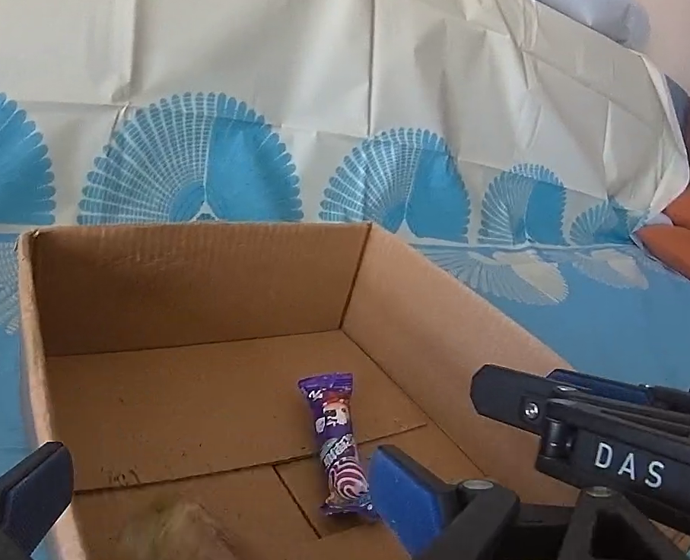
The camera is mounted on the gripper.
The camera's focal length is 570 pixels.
how far apart the open cardboard box located at (196, 295) and the blurred pale snack located at (189, 546)
Tell me briefly.
roughly 20.1 centimeters
Can you see whether point (309, 361) or point (225, 434) is farther from the camera? Tell me briefly.
Point (309, 361), it's more distant.
Now find how far point (626, 146) is from point (674, 63). Tell me briefly.
roughly 44.4 centimeters
Can you estimate how far point (460, 447) is from point (196, 283)? Tell me briefly.
22.8 centimeters
What is the true 3D distance from point (225, 434) to point (309, 361)? Tell me briefly.
~11.6 centimeters
Give me the depth of the open cardboard box located at (196, 295). Tell me briefly.
It's roughly 40.9 centimeters from the lens.
Tell which is farther away: the blurred pale snack located at (189, 546) or point (319, 140). Tell me briefly.
Farther: point (319, 140)
Say the depth of point (196, 283). Tell me briefly.
Roughly 40.3 centimeters.
